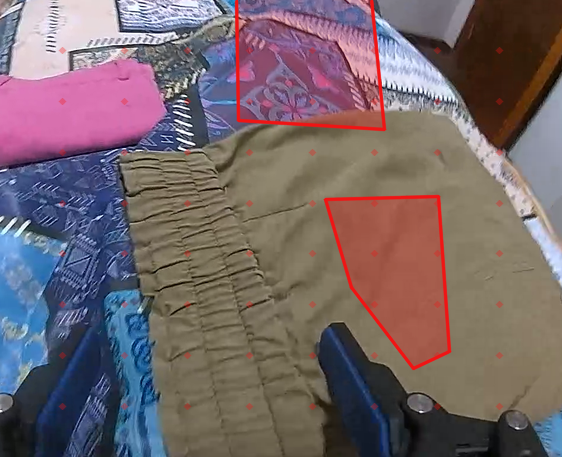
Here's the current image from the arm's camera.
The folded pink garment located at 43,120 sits 10.7 inches from the camera.
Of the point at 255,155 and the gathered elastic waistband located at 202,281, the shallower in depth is the gathered elastic waistband located at 202,281.
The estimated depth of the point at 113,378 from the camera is 5.9 inches.
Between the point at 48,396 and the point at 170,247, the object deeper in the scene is the point at 170,247.
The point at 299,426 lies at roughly 4.4 inches from the camera.
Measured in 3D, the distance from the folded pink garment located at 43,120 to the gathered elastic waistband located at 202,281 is 9.9 inches.
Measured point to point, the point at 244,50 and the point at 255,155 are 7.5 inches apart.
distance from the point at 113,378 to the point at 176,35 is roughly 19.2 inches
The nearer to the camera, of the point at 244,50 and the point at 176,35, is the point at 244,50.
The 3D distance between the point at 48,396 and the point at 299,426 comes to 3.2 inches.
